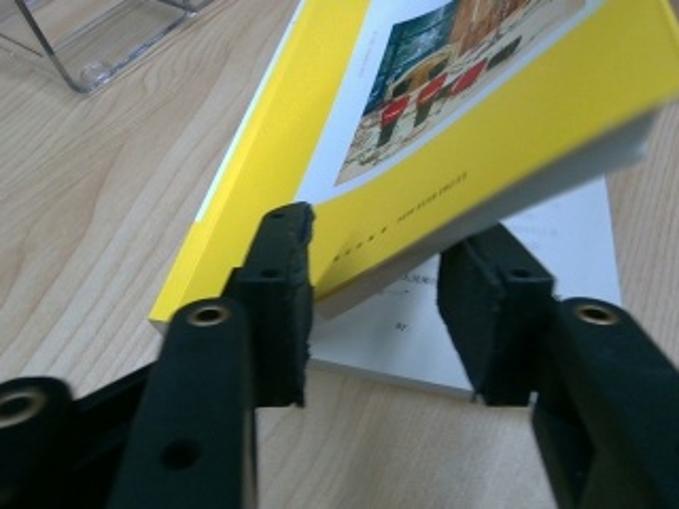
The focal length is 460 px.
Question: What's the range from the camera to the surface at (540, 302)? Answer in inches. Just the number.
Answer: 3.0

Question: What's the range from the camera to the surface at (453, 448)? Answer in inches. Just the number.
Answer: 5.2

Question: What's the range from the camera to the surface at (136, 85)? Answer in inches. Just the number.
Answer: 9.2

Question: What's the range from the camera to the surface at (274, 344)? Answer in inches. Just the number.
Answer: 3.2

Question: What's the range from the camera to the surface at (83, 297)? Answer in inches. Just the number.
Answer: 6.6

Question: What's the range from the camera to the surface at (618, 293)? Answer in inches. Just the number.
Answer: 6.1

